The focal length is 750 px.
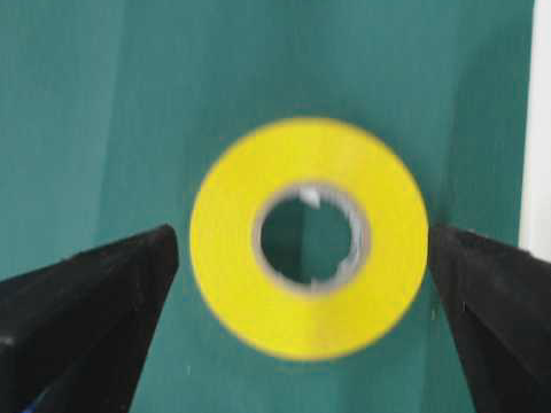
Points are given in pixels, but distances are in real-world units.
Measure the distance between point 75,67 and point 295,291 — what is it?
10.3 cm

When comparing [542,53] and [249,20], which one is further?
[249,20]

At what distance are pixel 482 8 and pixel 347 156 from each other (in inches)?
3.07

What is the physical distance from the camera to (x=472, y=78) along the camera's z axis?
257mm

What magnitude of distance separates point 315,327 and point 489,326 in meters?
0.116

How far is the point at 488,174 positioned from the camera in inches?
9.98

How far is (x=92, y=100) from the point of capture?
0.809 ft

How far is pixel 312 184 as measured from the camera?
9.17 inches

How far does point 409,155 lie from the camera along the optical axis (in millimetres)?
252

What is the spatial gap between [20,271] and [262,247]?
0.253 ft

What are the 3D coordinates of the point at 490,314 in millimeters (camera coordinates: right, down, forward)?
(33, 17, 114)

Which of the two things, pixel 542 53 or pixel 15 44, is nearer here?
pixel 542 53

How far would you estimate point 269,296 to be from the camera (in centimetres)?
22.7

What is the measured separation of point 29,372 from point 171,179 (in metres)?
0.155

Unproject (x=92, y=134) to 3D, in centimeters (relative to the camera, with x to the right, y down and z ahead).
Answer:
(-5.9, -2.3, 24.6)

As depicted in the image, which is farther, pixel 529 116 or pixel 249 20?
pixel 249 20

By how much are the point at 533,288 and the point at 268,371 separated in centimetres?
14.9

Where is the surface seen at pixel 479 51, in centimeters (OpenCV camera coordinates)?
(7.1, -5.4, 25.8)

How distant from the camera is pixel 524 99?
0.844 ft

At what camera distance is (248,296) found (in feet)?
0.744

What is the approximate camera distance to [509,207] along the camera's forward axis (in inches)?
9.95
